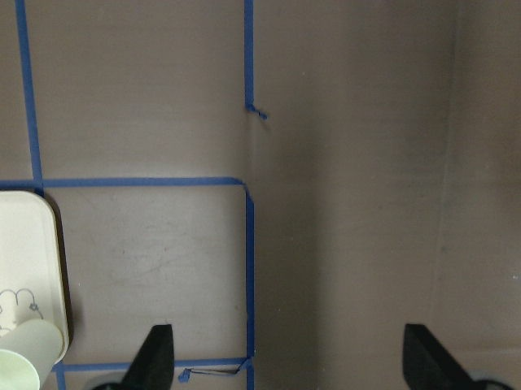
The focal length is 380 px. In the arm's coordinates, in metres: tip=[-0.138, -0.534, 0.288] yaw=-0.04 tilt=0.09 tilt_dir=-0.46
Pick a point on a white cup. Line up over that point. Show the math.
White cup: pixel (31, 347)
Spot straight below the gripper: (255, 208)
Offset right in the picture: about -0.243 m
Offset up in the picture: about -0.130 m
Picture right, in the arm's axes = (cos(yaw), sin(yaw)) = (cos(-0.04), sin(-0.04)) = (0.999, -0.040)
Picture up, in the arm's axes = (-sin(yaw), cos(yaw)) = (0.040, 0.999)
Move = offset right * picture right + offset up * picture up = -0.243 * (0.999, -0.040) + (-0.130) * (0.040, 0.999) = (-0.248, -0.120) m
Goal = tip + move = (-0.138, -0.534) + (-0.248, -0.120) = (-0.386, -0.654) m
Distance to move = sqrt((-0.248)^2 + (-0.120)^2) = 0.276 m
Lined up before moving (within 0.02 m)? 0.276 >= 0.02, so no
